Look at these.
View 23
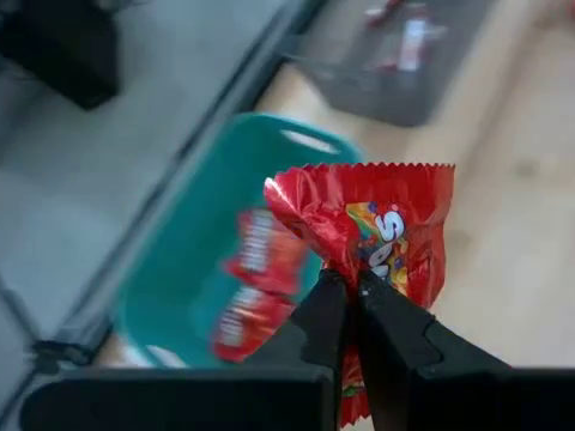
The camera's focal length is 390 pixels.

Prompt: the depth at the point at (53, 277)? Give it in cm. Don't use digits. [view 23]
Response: one hundred eighty-eight centimetres

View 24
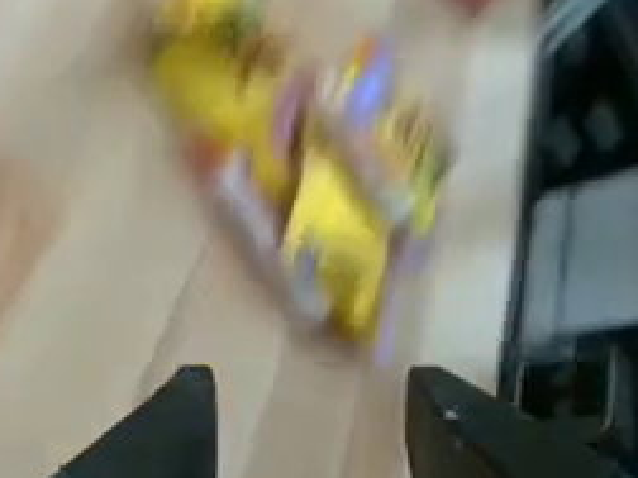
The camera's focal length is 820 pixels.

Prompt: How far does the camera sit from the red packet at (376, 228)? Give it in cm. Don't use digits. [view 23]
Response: ten centimetres

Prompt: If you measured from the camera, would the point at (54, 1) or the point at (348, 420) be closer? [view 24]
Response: the point at (54, 1)

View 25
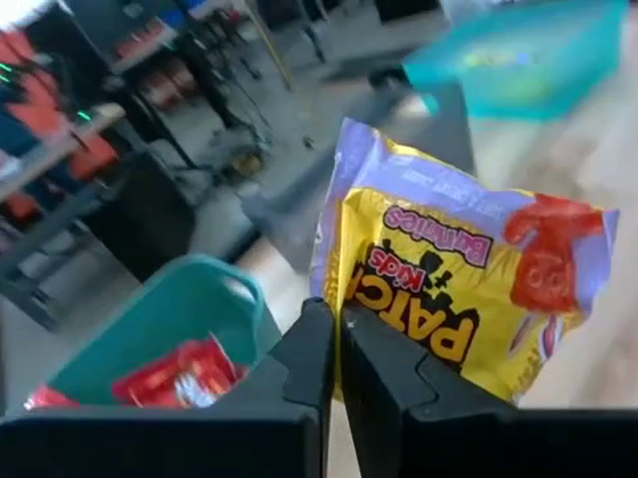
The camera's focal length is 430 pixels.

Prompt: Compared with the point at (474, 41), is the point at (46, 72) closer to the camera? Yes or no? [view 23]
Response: no

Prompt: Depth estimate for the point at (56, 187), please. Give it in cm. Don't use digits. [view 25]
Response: two hundred eighty-five centimetres

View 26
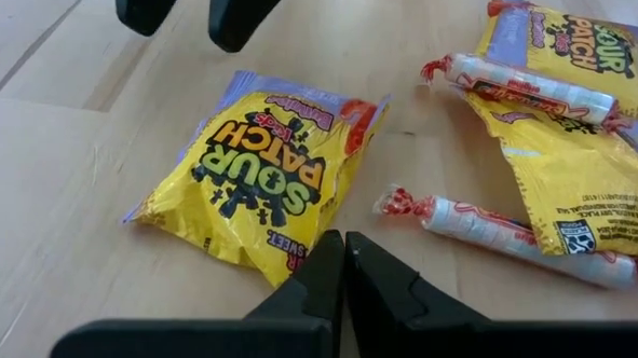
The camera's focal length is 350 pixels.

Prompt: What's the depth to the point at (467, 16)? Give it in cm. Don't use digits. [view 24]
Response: fifty centimetres

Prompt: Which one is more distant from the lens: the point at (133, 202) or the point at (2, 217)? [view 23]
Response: the point at (2, 217)

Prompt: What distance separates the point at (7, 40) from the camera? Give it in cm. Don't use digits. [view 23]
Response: one hundred eighty-nine centimetres

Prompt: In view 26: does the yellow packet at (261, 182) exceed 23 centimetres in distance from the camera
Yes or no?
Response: no

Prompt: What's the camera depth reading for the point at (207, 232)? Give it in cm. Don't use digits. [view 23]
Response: thirty-six centimetres

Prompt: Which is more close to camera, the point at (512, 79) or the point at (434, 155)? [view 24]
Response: the point at (434, 155)

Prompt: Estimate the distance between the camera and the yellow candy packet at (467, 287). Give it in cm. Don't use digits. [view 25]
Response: ten centimetres

